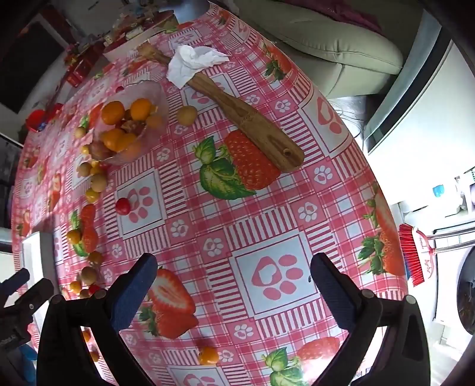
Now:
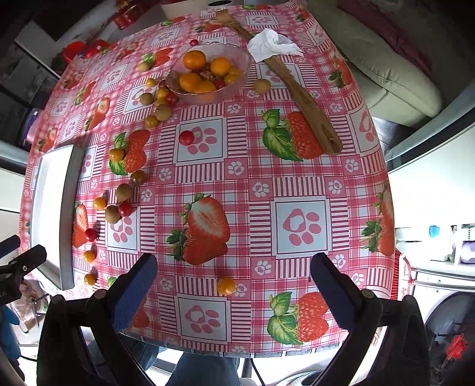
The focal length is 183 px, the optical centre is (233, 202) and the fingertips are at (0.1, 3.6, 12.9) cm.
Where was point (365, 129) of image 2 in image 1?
[326, 120]
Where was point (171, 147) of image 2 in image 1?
[115, 219]
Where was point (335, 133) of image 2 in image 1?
[288, 141]
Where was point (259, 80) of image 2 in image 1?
[182, 109]
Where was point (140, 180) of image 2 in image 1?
[97, 261]
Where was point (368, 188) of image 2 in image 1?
[353, 197]
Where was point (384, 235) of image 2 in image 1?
[388, 252]
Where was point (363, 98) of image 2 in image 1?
[311, 81]
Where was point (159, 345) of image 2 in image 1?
out of view
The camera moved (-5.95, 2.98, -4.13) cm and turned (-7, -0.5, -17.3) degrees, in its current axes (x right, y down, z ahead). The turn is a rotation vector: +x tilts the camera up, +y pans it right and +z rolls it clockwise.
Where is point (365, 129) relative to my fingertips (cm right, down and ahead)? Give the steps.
Match in image 1: (326, 120)
Lens distortion: too large to triangulate
Depth by eye ≈ 18.3 cm
Right of the camera ≈ 17.7 cm
Down from the camera ≈ -9.8 cm
Offset = (right, down, depth) − fingertips = (17.7, -9.8, 18.3) − (0.1, 3.6, 12.9) = (17.6, -13.4, 5.4) cm
Between the fingers? no
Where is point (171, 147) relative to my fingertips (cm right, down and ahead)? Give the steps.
Match in image 1: (115, 219)
Lens distortion: too large to triangulate
Depth by eye ≈ 24.2 cm
Right of the camera ≈ -8.8 cm
Down from the camera ≈ -7.8 cm
Offset = (right, down, depth) − fingertips = (-8.8, -7.8, 24.2) − (0.1, 3.6, 12.9) = (-8.9, -11.4, 11.3) cm
Between the fingers? no
